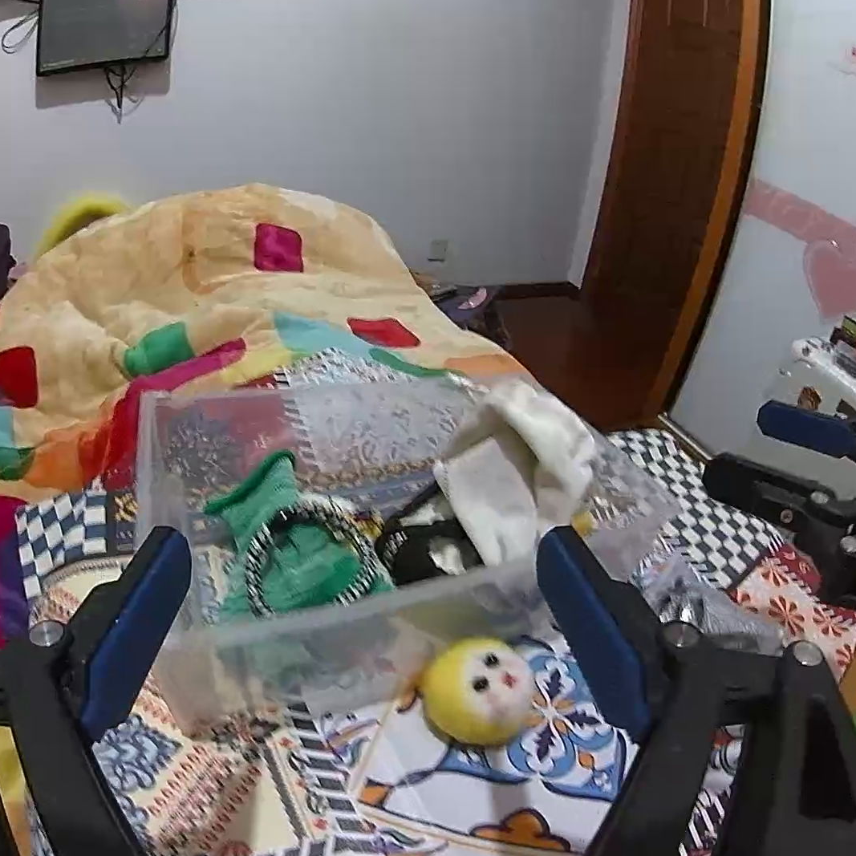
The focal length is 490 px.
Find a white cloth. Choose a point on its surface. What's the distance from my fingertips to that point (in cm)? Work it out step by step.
Where the fingertips would meet: pixel (364, 528), depth ≈ 13.1 cm
White cloth: pixel (513, 474), depth ≈ 22.5 cm
Ahead = object depth - fingertip depth = 22.5 - 13.1 = 9.4 cm
Right of the fingertips ≈ 7.0 cm
Down from the fingertips ≈ 0.0 cm
Straight-line distance = sqrt(ahead^2 + right^2 + down^2) = sqrt(9.4^2 + 7.0^2 + 0.0^2) = 11.7 cm
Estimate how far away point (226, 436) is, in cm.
28.6
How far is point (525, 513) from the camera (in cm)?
21.5
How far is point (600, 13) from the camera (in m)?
1.512
